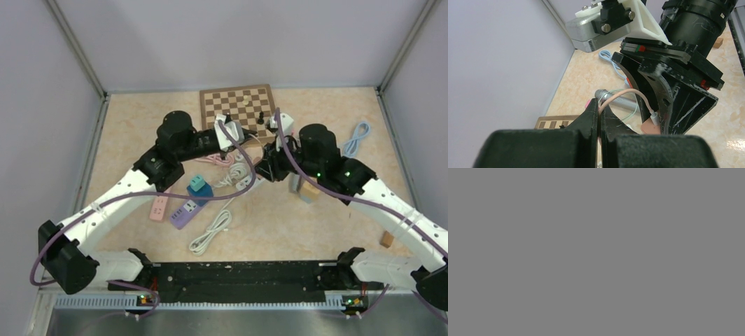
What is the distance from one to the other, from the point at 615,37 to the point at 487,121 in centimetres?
57.6

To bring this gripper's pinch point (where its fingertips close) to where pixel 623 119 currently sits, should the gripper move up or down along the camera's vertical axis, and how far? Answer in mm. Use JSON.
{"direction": "down", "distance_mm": 101}

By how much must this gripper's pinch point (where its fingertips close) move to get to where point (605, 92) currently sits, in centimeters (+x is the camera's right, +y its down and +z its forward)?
(2.2, 1.1, 40.5)

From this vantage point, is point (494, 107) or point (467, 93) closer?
point (467, 93)

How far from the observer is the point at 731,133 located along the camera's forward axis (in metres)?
0.363

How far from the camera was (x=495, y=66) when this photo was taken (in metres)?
0.533

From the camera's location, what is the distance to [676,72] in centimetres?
11.9

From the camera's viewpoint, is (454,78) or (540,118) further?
(540,118)

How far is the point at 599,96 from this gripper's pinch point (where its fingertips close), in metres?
0.407

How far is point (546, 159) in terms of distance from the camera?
3.0cm

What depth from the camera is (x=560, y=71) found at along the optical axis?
2.651ft

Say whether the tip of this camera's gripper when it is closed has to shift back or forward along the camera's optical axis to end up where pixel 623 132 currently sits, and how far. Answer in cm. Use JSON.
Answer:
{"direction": "back", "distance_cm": 7.5}

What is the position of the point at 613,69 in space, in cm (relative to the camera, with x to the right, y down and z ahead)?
(6.2, -6.7, 66.8)

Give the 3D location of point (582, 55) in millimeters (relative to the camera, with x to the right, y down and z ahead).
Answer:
(-89, -154, 828)

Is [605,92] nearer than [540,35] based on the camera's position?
Yes

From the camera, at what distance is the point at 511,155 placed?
0.100 ft

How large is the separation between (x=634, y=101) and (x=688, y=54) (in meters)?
0.396

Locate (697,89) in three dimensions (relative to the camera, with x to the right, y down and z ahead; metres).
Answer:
(0.091, 0.005, 0.138)

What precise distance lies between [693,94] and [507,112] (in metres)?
0.608

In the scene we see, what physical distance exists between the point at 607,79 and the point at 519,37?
15.79 inches

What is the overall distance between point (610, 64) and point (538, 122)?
0.404 meters

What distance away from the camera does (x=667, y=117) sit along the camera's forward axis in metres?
0.150

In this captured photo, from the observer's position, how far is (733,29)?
52.3 cm

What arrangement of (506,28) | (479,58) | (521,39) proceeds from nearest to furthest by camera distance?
(479,58)
(506,28)
(521,39)

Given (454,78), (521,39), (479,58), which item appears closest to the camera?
(454,78)

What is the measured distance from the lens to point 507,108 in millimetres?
562

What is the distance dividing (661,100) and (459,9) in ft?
2.036
